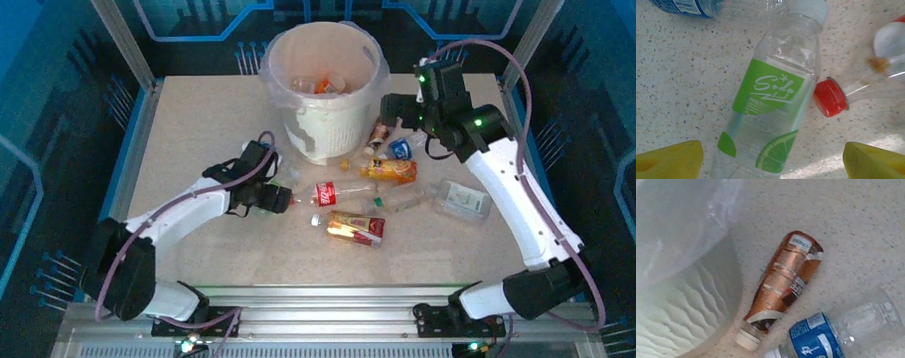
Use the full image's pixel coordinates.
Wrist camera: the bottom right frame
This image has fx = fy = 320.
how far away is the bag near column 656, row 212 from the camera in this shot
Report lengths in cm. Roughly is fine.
16 centimeters.
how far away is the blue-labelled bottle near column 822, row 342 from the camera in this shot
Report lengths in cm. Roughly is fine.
35 centimeters.
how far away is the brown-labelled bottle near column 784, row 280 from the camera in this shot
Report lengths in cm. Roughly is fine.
39 centimeters.
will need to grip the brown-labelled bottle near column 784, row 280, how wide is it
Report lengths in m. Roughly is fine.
0.05 meters.
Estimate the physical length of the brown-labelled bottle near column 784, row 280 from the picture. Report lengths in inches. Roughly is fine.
6 inches.
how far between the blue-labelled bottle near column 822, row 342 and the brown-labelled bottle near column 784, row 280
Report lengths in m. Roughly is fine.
0.09 meters.
